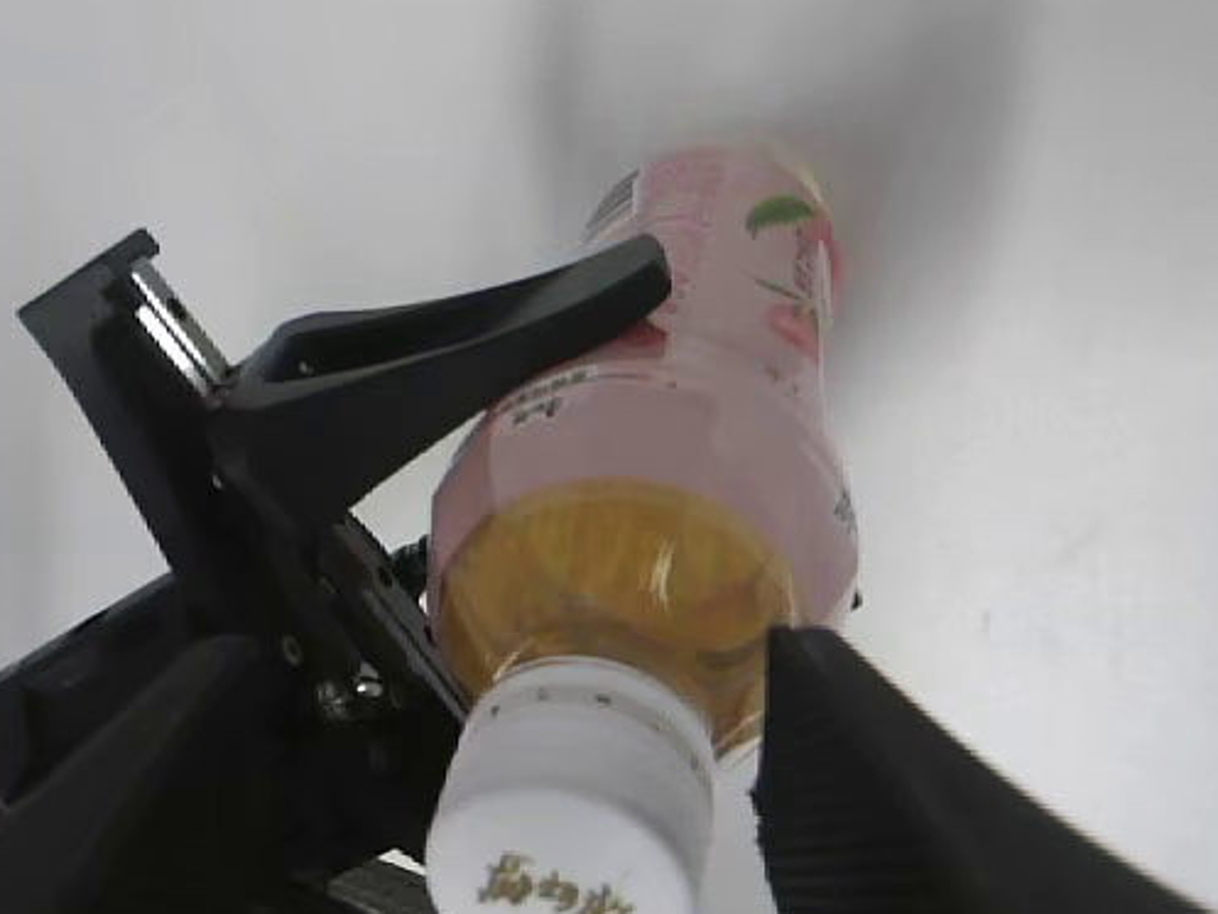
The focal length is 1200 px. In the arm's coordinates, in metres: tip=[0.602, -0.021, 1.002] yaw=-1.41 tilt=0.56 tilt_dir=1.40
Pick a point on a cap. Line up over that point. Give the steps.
Cap: at (572, 822)
Going straight down, the gripper lands at: (513, 722)
Error right in the picture: about 0.013 m
Error up in the picture: about -0.002 m
Picture right, in the arm's axes = (cos(yaw), sin(yaw)) = (cos(-1.41), sin(-1.41)) = (0.160, -0.987)
Picture up, in the arm's axes = (-sin(yaw), cos(yaw)) = (0.987, 0.160)
Move = error right * picture right + error up * picture up = 0.013 * (0.160, -0.987) + (-0.002) * (0.987, 0.160) = (0.000, -0.013) m
Target = tip + move = (0.602, -0.021) + (0.000, -0.013) = (0.602, -0.034) m
Length of the move = sqrt(0.000^2 + (-0.013)^2) = 0.013 m
Lined up before the move (within 0.02 m)? 0.013 < 0.02, so yes
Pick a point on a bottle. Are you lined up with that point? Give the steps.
Bottle: at (643, 513)
Going straight down, the gripper lands at: (513, 722)
Error right in the picture: about 0.004 m
Error up in the picture: about 0.017 m
Picture right, in the arm's axes = (cos(yaw), sin(yaw)) = (cos(-1.41), sin(-1.41)) = (0.160, -0.987)
Picture up, in the arm's axes = (-sin(yaw), cos(yaw)) = (0.987, 0.160)
Move = error right * picture right + error up * picture up = 0.004 * (0.160, -0.987) + 0.017 * (0.987, 0.160) = (0.017, -0.001) m
Target = tip + move = (0.602, -0.021) + (0.017, -0.001) = (0.619, -0.022) m
Length of the move = sqrt(0.017^2 + (-0.001)^2) = 0.017 m
Lined up (within 0.02 m)? 0.017 < 0.02, so yes
